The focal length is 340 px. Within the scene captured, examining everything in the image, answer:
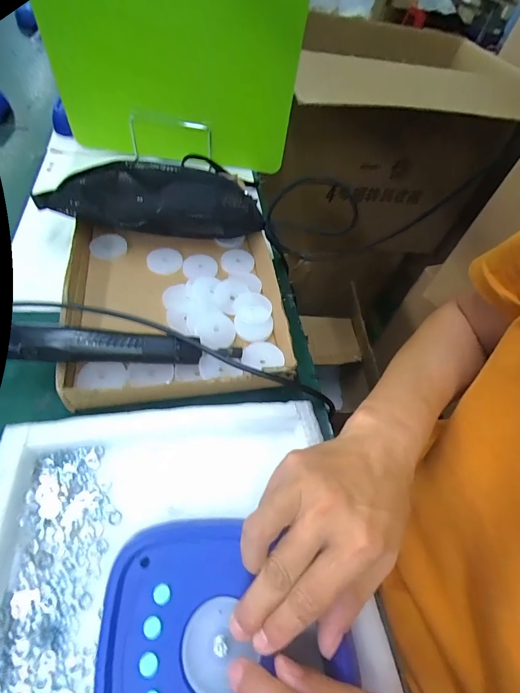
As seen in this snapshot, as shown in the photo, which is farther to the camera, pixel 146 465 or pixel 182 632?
pixel 146 465

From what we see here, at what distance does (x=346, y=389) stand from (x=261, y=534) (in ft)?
3.23

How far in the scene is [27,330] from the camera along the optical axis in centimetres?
34.3

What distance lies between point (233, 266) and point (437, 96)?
25.97 inches

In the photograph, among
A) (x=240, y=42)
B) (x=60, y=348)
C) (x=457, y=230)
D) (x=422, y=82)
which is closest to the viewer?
(x=60, y=348)

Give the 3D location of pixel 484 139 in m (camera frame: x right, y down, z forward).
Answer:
(0.570, -0.526, 0.869)

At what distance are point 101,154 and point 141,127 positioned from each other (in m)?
0.10

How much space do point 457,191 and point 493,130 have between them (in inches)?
7.29

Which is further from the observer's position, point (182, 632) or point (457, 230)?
point (457, 230)

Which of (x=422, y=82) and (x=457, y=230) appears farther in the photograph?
(x=457, y=230)

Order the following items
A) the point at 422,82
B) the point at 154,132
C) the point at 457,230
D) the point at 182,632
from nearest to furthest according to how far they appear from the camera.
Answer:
the point at 182,632, the point at 154,132, the point at 422,82, the point at 457,230

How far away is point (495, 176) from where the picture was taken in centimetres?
98.3

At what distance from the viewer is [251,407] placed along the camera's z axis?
13.66 inches

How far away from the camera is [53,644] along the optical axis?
0.794 ft

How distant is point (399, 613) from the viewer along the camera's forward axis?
389 millimetres

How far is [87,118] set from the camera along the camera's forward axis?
0.63 metres

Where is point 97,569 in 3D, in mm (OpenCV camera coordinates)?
(-129, 177, 272)

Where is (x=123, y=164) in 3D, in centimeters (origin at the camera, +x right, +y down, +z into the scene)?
(-19.1, -25.4, 47.9)

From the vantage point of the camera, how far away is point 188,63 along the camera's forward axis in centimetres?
54.5

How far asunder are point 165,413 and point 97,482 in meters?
0.08

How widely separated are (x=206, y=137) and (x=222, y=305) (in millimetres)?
378

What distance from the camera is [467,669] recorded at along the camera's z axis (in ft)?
1.08

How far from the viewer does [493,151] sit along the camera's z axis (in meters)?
0.91
